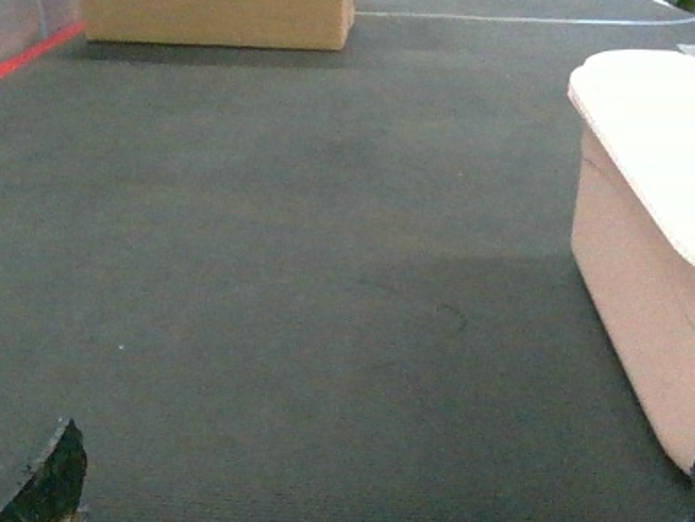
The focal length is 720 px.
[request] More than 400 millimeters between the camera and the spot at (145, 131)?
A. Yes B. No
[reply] A
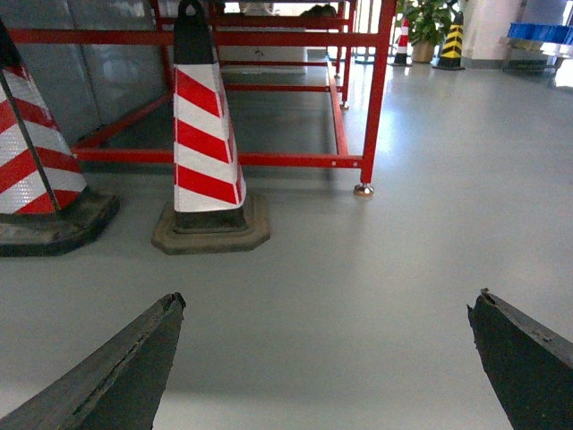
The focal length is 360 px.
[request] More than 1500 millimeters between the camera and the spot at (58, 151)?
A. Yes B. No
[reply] B
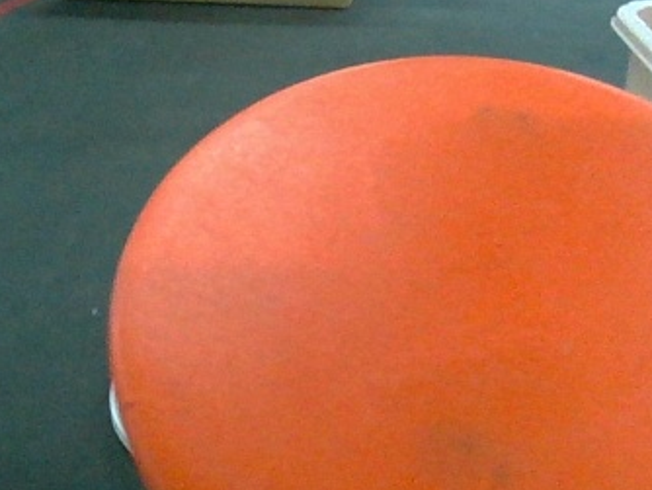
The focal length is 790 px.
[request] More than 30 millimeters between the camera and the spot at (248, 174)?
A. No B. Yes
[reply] B
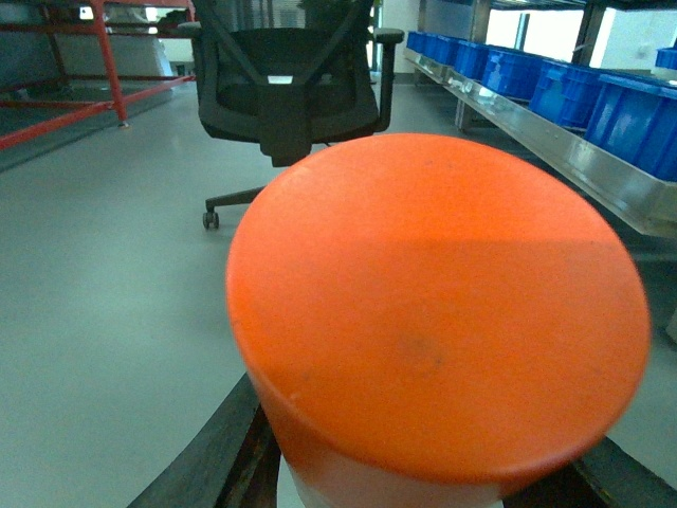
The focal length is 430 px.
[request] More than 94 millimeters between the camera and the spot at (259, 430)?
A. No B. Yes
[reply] A
